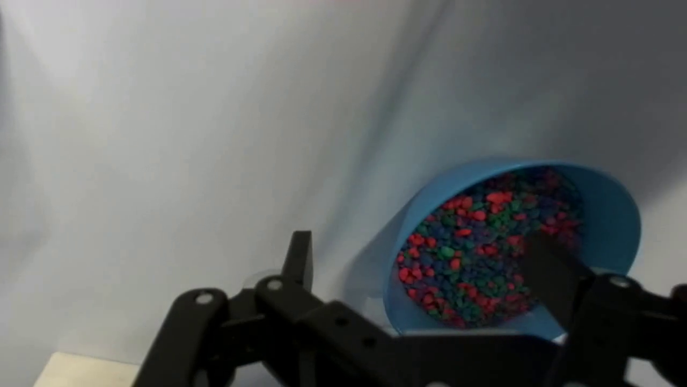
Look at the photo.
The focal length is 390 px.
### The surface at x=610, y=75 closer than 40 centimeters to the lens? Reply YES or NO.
YES

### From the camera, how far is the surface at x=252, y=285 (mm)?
318 millimeters or so.

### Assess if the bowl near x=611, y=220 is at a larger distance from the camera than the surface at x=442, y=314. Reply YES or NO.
NO

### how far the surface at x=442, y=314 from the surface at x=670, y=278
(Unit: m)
They're about 0.224 meters apart.

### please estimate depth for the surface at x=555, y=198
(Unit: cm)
Its depth is about 27.5 centimeters.

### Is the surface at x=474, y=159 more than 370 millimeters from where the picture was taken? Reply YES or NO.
NO

